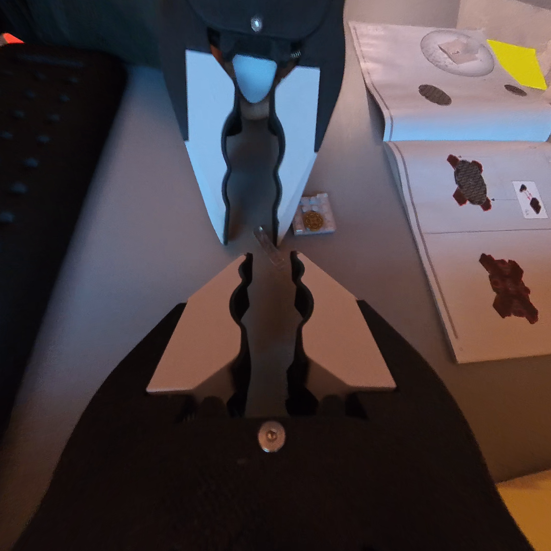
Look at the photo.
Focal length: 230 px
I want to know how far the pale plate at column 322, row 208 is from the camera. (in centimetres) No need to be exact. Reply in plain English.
Measured from the camera, the pale plate at column 322, row 208 is 18 centimetres away.
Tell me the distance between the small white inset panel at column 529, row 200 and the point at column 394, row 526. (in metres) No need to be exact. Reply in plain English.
Taking depth into account, the small white inset panel at column 529, row 200 and the point at column 394, row 526 are 0.29 metres apart.
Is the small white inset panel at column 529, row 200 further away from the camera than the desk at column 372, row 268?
yes
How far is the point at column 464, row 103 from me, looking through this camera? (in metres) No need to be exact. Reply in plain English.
In camera coordinates, the point at column 464, row 103 has a depth of 0.23 metres.
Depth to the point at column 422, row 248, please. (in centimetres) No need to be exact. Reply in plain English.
Measured from the camera, the point at column 422, row 248 is 18 centimetres away.
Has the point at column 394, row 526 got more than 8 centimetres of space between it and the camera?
no
